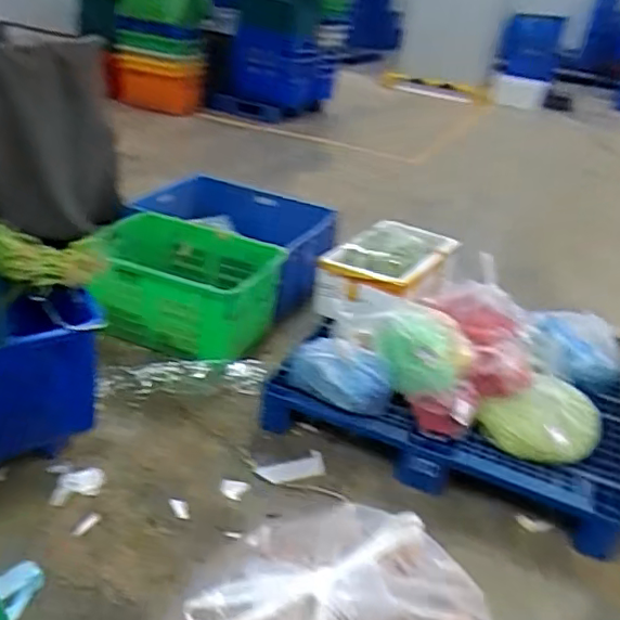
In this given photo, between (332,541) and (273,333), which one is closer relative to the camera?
(332,541)

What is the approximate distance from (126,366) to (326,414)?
2.546 ft

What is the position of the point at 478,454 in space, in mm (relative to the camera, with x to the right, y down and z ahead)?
(503, 431, 1842)

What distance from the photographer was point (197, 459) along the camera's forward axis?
1.978m

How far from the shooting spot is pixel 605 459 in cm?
185.3

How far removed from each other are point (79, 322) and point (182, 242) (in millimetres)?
1055

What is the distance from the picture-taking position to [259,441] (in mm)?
2084

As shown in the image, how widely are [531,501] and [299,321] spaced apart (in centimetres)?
107.6

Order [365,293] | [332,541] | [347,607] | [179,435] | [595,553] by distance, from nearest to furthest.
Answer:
[347,607] → [332,541] → [595,553] → [179,435] → [365,293]

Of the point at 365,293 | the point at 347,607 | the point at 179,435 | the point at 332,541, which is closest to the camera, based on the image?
the point at 347,607

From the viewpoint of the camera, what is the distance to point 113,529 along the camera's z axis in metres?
1.706

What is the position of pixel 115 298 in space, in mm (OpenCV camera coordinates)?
(-751, -44, 2386)

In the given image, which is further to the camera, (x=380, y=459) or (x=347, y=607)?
(x=380, y=459)

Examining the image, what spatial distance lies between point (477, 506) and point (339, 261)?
99.1 cm

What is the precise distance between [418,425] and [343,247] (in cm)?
79.0

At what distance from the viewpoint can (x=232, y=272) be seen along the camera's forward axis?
260.9 cm

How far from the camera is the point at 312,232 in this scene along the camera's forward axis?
9.296ft

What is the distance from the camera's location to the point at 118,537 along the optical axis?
1.685 m

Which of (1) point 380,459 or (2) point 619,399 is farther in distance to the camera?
(2) point 619,399

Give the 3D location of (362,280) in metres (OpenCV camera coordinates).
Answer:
(0.193, -0.110, 2.273)

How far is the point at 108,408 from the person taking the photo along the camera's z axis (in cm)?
215.7

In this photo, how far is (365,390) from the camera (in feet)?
6.213

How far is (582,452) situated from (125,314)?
168.2 cm
